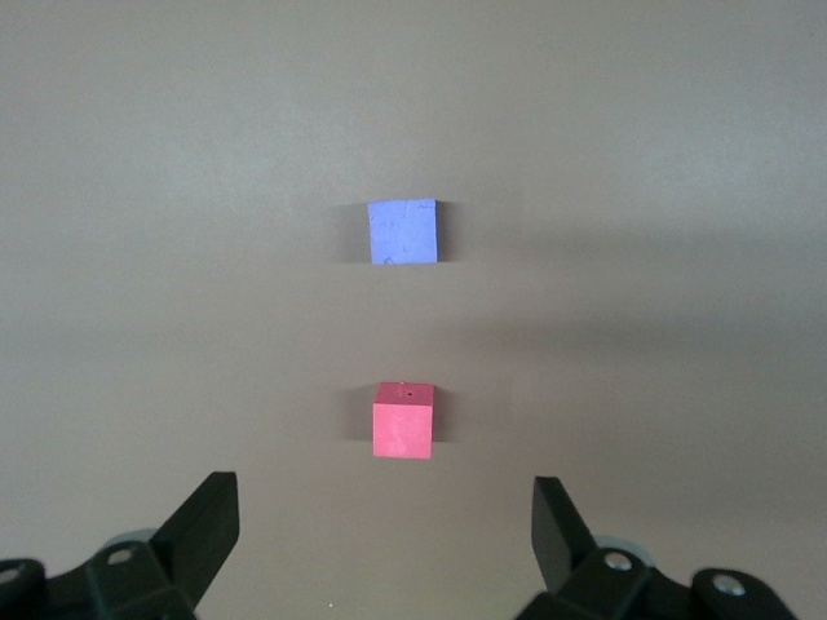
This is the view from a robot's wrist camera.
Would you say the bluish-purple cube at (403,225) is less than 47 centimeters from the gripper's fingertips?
yep
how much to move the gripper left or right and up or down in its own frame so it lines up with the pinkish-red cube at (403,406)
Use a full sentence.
The alignment correction needed for the pinkish-red cube at (403,406) in gripper coordinates is 0.4 centimeters left and 6.0 centimeters down.
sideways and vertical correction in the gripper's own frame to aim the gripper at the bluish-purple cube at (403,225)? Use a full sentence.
To center the bluish-purple cube at (403,225) on the tool axis, the gripper moves 0.3 centimeters left and 11.9 centimeters up.
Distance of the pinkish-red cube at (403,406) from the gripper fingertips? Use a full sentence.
The pinkish-red cube at (403,406) is located 34.5 centimeters from the end effector's fingertips.
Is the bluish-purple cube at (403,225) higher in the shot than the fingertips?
Yep.
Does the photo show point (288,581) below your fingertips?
Yep.
